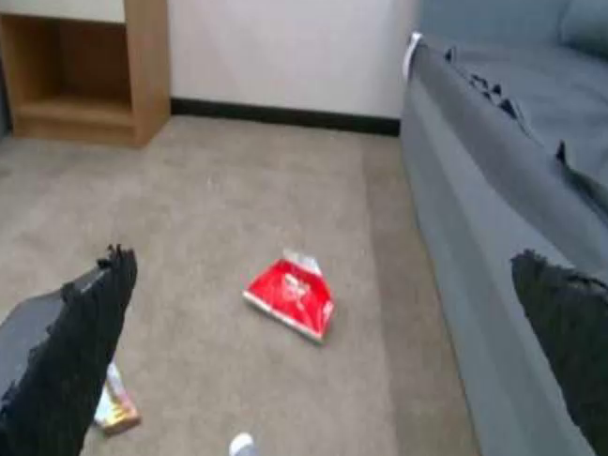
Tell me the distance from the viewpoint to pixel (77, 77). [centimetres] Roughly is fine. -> The camera is 155 centimetres from pixel (77, 77).
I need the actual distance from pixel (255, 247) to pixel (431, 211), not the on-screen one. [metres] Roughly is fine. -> Straight line: 0.36 metres.
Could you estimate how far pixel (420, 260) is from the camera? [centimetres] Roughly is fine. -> Approximately 99 centimetres.
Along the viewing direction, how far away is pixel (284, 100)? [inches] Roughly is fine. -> 63 inches, roughly.
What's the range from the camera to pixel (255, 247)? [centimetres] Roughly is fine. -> The camera is 98 centimetres from pixel (255, 247).
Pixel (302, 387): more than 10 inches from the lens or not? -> yes
